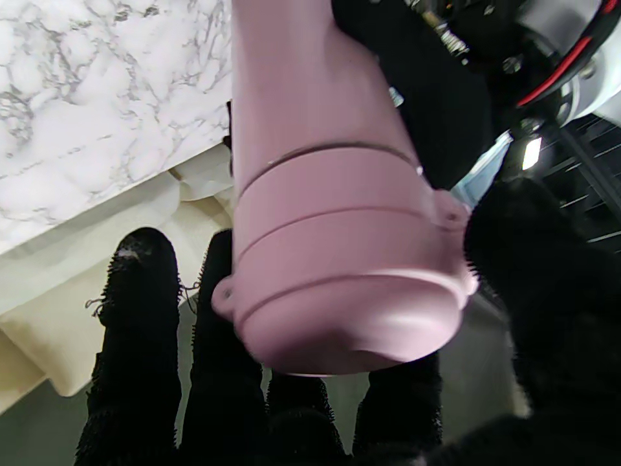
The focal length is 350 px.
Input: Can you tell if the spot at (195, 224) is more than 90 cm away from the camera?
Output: no
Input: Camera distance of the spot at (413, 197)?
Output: Its depth is about 9.0 cm.
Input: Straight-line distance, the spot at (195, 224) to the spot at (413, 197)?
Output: My estimate is 68.8 cm.
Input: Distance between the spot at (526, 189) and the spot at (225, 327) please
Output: ~8.4 cm
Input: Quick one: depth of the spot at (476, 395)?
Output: About 92.8 cm from the camera.
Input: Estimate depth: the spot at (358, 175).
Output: About 9.0 cm.
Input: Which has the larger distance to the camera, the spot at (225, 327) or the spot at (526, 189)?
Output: The spot at (225, 327) is the more distant one.
